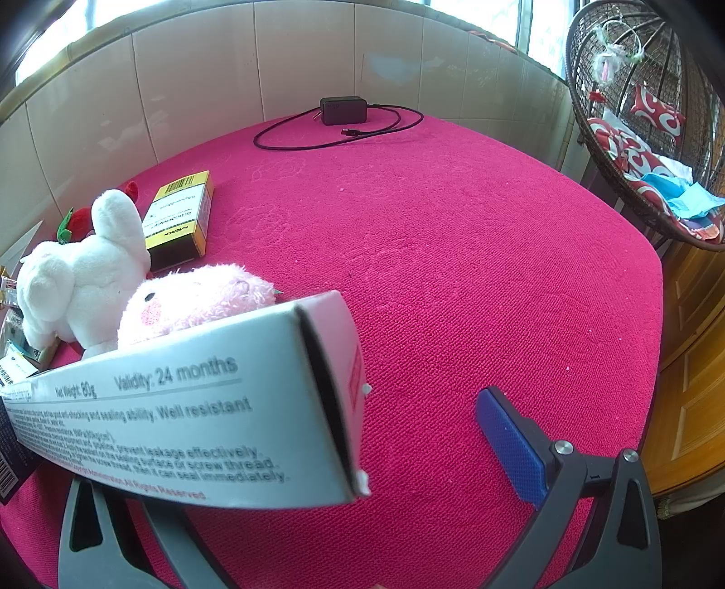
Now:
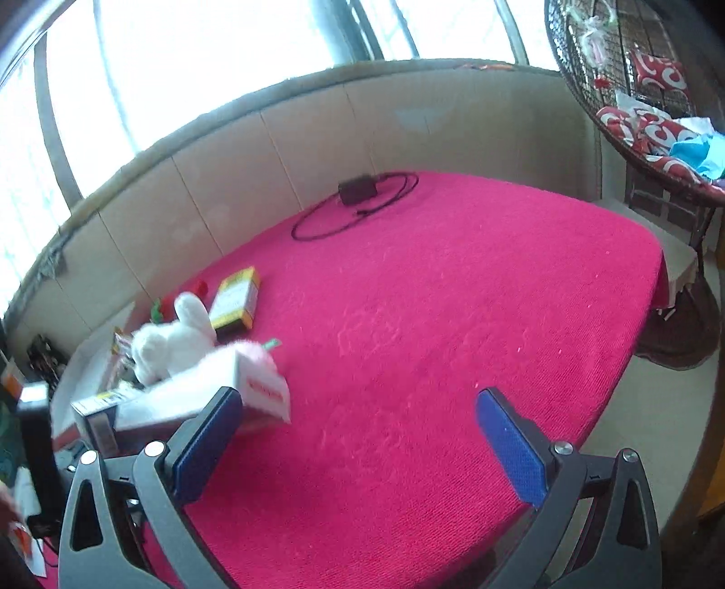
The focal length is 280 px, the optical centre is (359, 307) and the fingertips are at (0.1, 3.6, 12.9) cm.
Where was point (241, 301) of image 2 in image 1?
[191, 212]
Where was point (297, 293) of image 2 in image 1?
[276, 211]
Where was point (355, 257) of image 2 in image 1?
[357, 179]
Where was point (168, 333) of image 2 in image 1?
[76, 256]
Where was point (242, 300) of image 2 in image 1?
[193, 209]
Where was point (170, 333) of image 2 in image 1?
[78, 256]
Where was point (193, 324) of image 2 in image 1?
[118, 238]
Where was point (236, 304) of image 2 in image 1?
[183, 215]
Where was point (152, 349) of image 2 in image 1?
[47, 286]
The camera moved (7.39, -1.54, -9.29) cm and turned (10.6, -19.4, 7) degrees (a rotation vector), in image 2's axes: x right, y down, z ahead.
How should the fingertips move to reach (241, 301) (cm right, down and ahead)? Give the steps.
In image 1: (191, 212)
Lens distortion: too large to triangulate
Depth: about 30.3 cm
Right of the camera: about -13.6 cm
Down from the camera: about -0.6 cm
Offset = (right, down, depth) - fingertips = (-13.6, -0.6, 30.3) - (0.1, 3.6, 12.9) = (-13.7, -4.2, 17.4) cm
Would the fingertips close on that exact spot? no
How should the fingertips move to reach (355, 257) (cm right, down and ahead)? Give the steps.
In image 1: (357, 179)
Lens distortion: small
With the camera's turn undone = (357, 179) rotated by (-10.6, 19.4, -7) degrees = (440, 229)
Disparity in x = 440 - 355 = 85 px
Pixels from centre = 440 - 359 = 81 px
Depth = (focal length * move right - pixels from centre * move ahead) / disparity = (280 * 7.39 - 81 * (-9.29)) / 85 = (2069.2 - (-752.49)) / 85 = 2821.69 / 85 = 33.2 cm
Right of the camera = (x - centre x) * depth / focal length = (355 - 359) * 33.2 / 280 = -0.5 cm
Down from the camera = (y - centre y) * depth / focal length = (257 - 307) * 33.2 / 280 = -5.9 cm
Offset = (right, down, depth) - fingertips = (-0.5, -5.9, 33.2) - (0.1, 3.6, 12.9) = (-0.6, -9.5, 20.3) cm
Would the fingertips close on that exact spot? no
